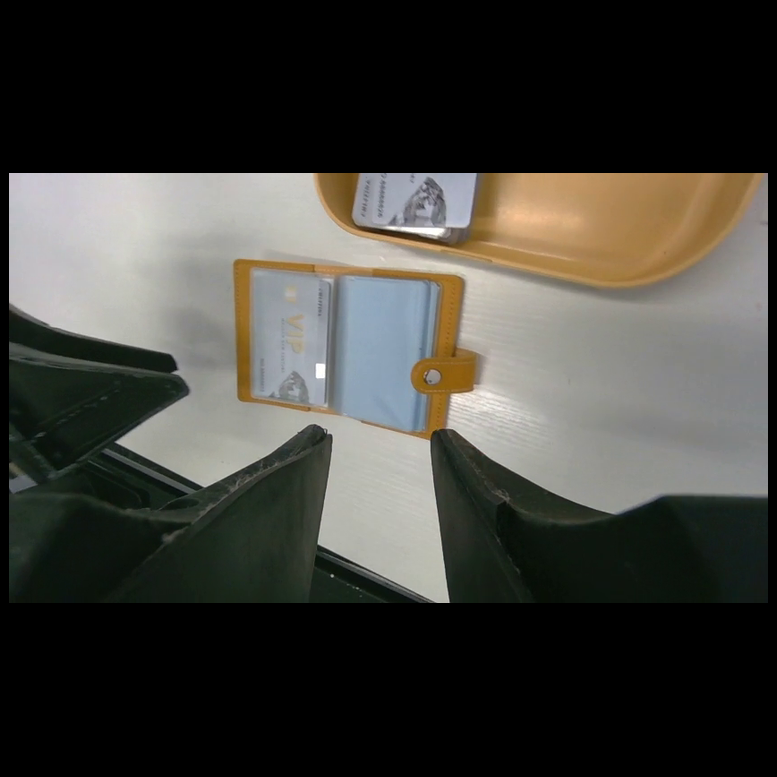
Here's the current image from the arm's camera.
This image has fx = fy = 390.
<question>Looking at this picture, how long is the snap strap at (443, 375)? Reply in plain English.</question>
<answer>Maybe 0.04 m.</answer>
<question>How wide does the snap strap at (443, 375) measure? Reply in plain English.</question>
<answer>My estimate is 0.02 m.</answer>
